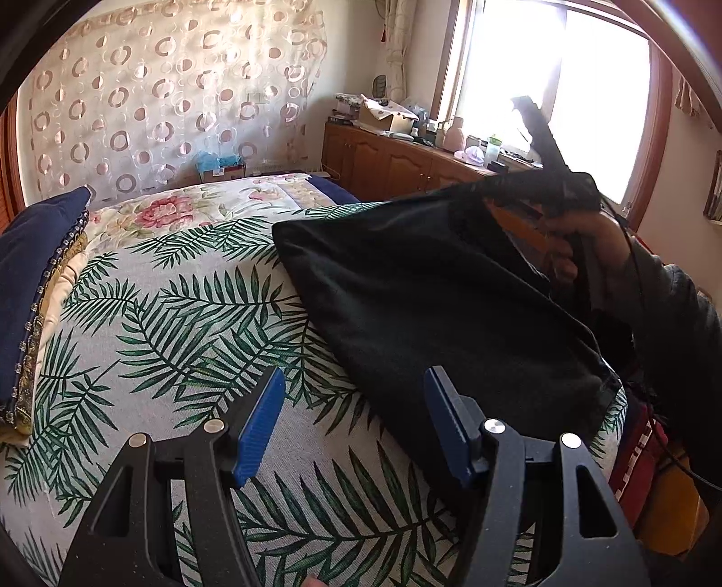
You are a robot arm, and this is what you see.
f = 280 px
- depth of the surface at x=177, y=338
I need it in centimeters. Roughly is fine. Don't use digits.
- eighteen centimetres
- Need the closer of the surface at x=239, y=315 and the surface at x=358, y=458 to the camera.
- the surface at x=358, y=458
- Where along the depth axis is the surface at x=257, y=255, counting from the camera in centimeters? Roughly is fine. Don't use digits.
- twenty-seven centimetres
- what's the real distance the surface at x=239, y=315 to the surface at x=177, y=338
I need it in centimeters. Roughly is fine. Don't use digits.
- six centimetres
